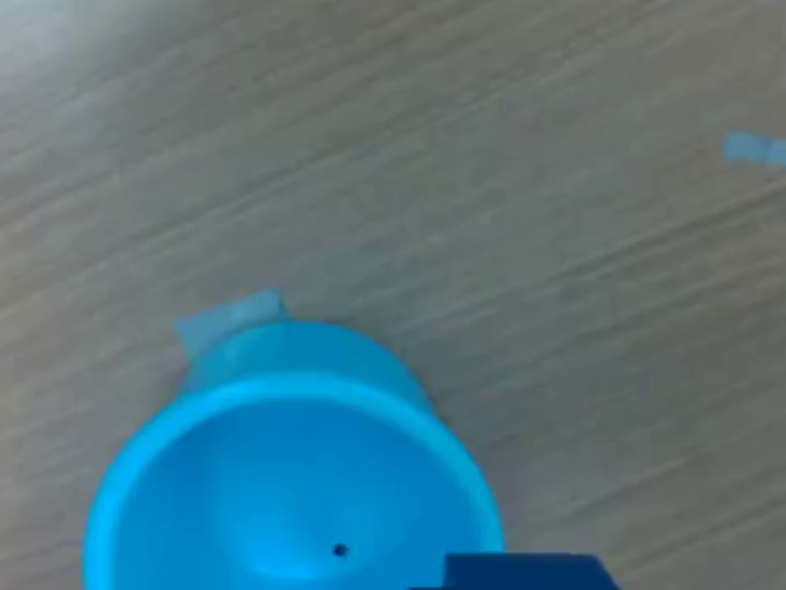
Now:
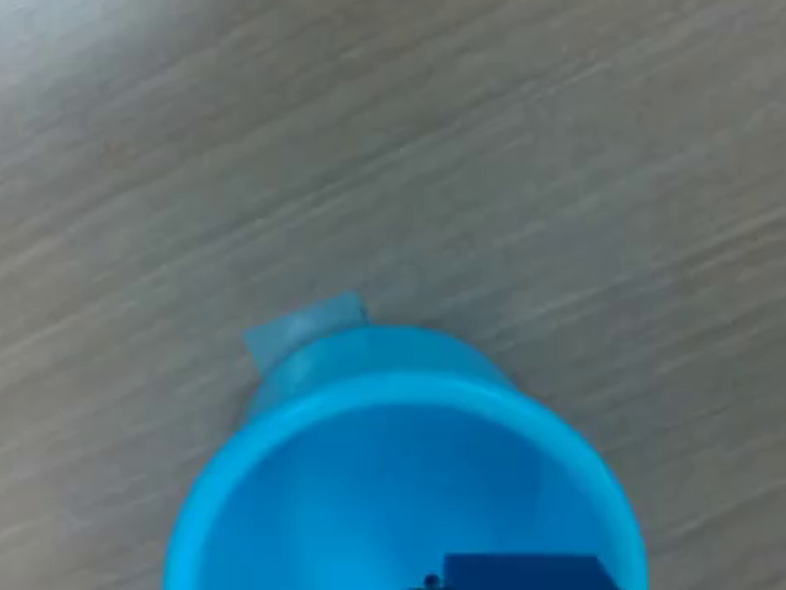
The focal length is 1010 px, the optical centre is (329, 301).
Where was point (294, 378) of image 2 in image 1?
[213, 368]
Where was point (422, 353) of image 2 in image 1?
[326, 350]
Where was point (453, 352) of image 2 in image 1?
[356, 349]
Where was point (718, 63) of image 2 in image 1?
[605, 96]
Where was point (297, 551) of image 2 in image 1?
[218, 522]
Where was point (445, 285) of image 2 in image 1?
[357, 287]
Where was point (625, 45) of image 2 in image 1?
[522, 77]
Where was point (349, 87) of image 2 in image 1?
[273, 105]
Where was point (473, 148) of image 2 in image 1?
[385, 164]
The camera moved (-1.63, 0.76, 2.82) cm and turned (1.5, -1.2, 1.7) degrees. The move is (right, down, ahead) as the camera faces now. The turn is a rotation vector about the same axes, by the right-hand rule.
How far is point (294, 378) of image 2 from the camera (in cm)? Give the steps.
Same point in image 1: (213, 368)
Lens distortion: small
Without the rotation = (213, 368) rotated by (-1.5, 1.2, -1.7) degrees = (237, 398)
Parallax in x = 237 - 294 = -57 px
Pixels from centre = 237 - 329 = -92 px
Depth = (focal length * move right - pixels from centre * move ahead) / parallax = (1010 * (-1.63) - (-92) * 2.82) / (-57) = (-1646.3 - (-259.44)) / (-57) = -1386.86 / (-57) = 24.3 cm
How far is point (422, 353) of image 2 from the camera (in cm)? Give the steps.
Same point in image 1: (326, 350)
Lens distortion: small
Without the rotation = (326, 350) rotated by (-1.5, 1.2, -1.7) degrees = (349, 376)
Parallax in x = 349 - 422 = -73 px
Pixels from centre = 349 - 329 = 20 px
Depth = (focal length * move right - pixels from centre * move ahead) / parallax = (1010 * (-1.63) - 20 * 2.82) / (-73) = (-1646.3 - 56.4) / (-73) = -1702.7 / (-73) = 23.3 cm
